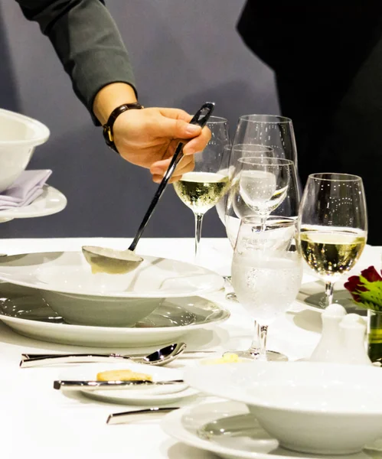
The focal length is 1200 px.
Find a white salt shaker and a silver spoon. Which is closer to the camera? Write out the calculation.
White salt shaker: pixel (330, 336), depth ≈ 129.1 cm
Silver spoon: pixel (129, 256), depth ≈ 159.7 cm
Depths: 129.1 < 159.7
Closer to the camera: white salt shaker
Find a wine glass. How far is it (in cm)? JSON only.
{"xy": [207, 176], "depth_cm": 190.2}
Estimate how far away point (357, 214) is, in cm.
154.1
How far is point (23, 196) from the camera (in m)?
1.67
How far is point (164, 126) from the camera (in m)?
1.85
